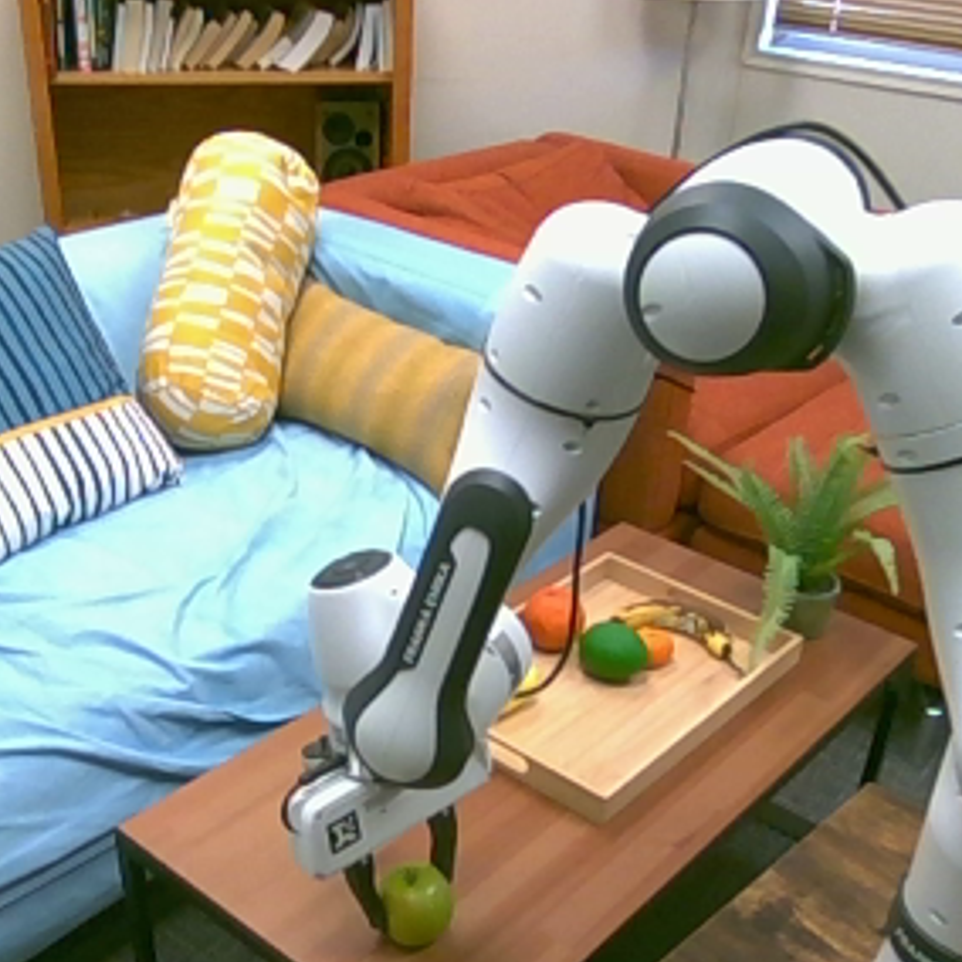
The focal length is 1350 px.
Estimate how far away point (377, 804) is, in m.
1.137
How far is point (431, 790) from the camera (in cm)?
116.7
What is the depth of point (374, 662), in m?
1.051
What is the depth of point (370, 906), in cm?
117.7
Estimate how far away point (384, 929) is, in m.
1.197
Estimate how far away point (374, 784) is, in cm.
112.3
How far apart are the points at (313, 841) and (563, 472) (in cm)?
39.3
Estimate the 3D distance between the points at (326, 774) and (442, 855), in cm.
16.9
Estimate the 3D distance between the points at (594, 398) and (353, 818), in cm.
43.1
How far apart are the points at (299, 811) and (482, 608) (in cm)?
28.8
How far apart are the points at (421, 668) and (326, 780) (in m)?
0.211
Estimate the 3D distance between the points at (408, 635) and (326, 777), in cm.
22.0
